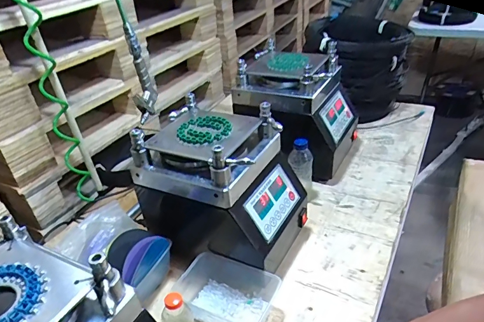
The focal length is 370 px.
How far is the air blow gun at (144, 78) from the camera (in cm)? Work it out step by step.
Edges: (129, 23), (143, 125)
Physical size ~ 19.5 cm
Size in the image = sqrt((143 - 129)**2 + (125 - 23)**2) = 103 px
Distance = focal length * physical size / size in the image = 370 * 19.5 / 103 = 70.0 cm
